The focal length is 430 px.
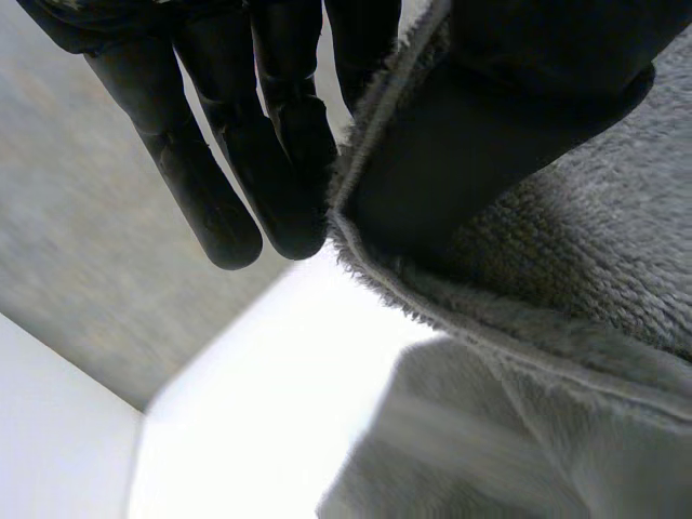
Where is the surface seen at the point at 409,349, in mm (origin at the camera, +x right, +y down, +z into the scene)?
(56, 77, 380)

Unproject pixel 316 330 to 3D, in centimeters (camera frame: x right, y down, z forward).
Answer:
(-3.8, 8.2, 52.0)

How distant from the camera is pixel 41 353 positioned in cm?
62.1

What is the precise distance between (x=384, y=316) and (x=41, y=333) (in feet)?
1.794

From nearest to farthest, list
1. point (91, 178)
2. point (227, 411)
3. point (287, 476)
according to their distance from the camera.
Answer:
point (287, 476) < point (227, 411) < point (91, 178)

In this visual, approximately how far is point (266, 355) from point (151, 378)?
284 mm

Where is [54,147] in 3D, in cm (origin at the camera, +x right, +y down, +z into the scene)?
(-41.7, -16.5, 60.0)

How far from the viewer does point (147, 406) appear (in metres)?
0.712

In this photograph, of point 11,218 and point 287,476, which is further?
point 11,218

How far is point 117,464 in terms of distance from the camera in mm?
564

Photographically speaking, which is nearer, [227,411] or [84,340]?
[227,411]

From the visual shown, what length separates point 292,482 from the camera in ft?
1.142

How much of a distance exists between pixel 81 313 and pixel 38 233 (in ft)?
0.441

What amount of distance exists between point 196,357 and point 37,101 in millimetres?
447

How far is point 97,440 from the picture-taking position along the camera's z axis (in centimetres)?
57.0

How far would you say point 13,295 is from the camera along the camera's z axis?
622 mm

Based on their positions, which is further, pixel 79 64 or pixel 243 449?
pixel 79 64

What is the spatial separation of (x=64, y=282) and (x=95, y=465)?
0.903 feet

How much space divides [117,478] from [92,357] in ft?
0.709

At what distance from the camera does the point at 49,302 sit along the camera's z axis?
63.9 centimetres

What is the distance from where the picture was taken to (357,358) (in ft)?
1.378

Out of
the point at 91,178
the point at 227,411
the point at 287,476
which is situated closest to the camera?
the point at 287,476

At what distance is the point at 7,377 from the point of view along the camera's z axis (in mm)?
532
